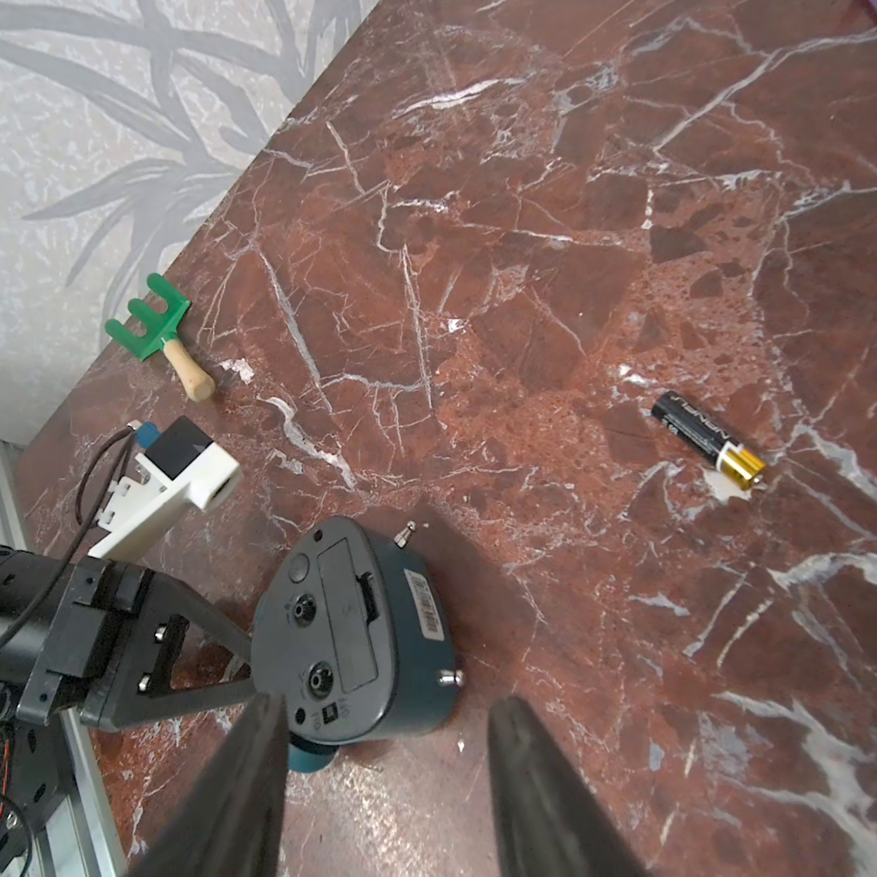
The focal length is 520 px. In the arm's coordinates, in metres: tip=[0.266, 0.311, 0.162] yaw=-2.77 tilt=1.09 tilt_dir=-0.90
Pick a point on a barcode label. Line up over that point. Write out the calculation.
Barcode label: pixel (423, 597)
Spot straight below the gripper: (570, 741)
Gap right in the picture ~ -0.049 m
Gap up in the picture ~ 0.051 m
Picture right, in the arm's axes = (cos(yaw), sin(yaw)) = (cos(-2.77), sin(-2.77)) = (-0.932, -0.363)
Picture up, in the arm's axes = (-sin(yaw), cos(yaw)) = (0.363, -0.932)
Move = gap right * picture right + gap up * picture up = -0.049 * (-0.932, -0.363) + 0.051 * (0.363, -0.932) = (0.064, -0.030) m
New position = tip + move = (0.266, 0.311) + (0.064, -0.030) = (0.330, 0.281) m
Distance to move = sqrt(0.064**2 + (-0.030)**2) = 0.071 m
Already lined up (within 0.02 m)? 0.071 >= 0.02, so no
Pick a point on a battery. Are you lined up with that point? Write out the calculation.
Battery: pixel (684, 418)
Spot straight below the gripper: (570, 741)
Gap right in the picture ~ 0.072 m
Gap up in the picture ~ 0.114 m
Picture right, in the arm's axes = (cos(yaw), sin(yaw)) = (cos(-2.77), sin(-2.77)) = (-0.932, -0.363)
Picture up, in the arm's axes = (-sin(yaw), cos(yaw)) = (0.363, -0.932)
Move = gap right * picture right + gap up * picture up = 0.072 * (-0.932, -0.363) + 0.114 * (0.363, -0.932) = (-0.026, -0.132) m
New position = tip + move = (0.266, 0.311) + (-0.026, -0.132) = (0.240, 0.179) m
Distance to move = sqrt((-0.026)**2 + (-0.132)**2) = 0.135 m
Lined up (within 0.02 m)? 0.135 >= 0.02, so no
